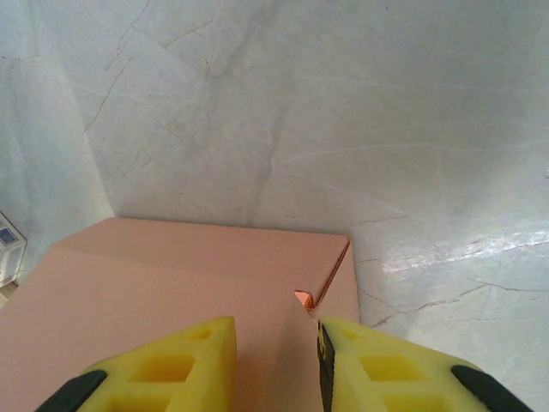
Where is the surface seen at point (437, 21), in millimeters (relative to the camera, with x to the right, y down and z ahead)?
(46, -51, 92)

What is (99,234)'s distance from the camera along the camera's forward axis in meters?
0.18

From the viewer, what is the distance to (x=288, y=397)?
3.59 inches

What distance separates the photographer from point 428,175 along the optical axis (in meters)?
0.11

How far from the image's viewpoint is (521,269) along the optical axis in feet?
0.36

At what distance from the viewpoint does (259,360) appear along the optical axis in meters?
0.09

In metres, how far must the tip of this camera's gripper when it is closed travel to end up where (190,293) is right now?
0.04

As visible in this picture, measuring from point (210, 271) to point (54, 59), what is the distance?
0.463 feet

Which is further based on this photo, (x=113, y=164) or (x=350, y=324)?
(x=113, y=164)

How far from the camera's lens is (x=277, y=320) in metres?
0.10

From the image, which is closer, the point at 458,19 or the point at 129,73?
the point at 458,19

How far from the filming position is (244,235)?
14.9 centimetres

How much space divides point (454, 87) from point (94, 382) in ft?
0.37

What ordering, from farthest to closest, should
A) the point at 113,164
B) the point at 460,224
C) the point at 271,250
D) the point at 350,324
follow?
the point at 113,164
the point at 271,250
the point at 460,224
the point at 350,324

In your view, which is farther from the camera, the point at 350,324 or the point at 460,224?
the point at 460,224

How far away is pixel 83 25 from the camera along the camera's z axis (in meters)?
0.15

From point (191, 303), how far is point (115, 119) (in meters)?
0.11

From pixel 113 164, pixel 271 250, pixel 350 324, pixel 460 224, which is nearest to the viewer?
pixel 350 324

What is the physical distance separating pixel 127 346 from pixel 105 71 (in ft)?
0.41

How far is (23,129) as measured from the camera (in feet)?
0.70

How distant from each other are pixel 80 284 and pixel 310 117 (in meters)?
0.12

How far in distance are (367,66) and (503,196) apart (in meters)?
0.06

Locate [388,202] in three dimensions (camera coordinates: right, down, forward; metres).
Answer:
(0.043, -0.002, 0.122)

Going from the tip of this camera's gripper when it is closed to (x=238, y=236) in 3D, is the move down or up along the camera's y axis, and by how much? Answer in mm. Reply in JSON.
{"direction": "up", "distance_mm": 22}

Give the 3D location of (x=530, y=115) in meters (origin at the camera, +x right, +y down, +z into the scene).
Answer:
(0.072, -0.025, 0.092)

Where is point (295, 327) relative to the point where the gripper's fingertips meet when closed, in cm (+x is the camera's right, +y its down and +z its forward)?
(0.6, 0.1, 0.7)

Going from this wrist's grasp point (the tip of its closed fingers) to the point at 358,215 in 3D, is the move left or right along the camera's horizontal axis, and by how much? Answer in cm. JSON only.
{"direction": "right", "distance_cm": 3.2}
